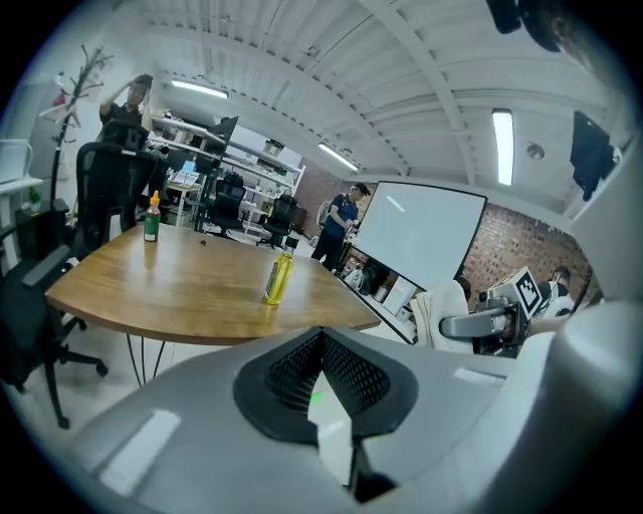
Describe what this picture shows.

A fisheye view of an office or lab with a gripper in the foreground, a wooden table holding two bottles, black office chairs, a large white screen and a few people in the background.

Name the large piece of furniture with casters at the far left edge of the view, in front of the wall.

It is a black office chair.

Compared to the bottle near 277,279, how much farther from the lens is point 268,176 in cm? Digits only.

270

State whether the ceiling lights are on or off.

The ceiling lights are on.

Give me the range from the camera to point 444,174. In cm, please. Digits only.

241

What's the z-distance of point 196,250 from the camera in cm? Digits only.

49

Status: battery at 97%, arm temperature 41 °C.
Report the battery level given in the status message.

97%

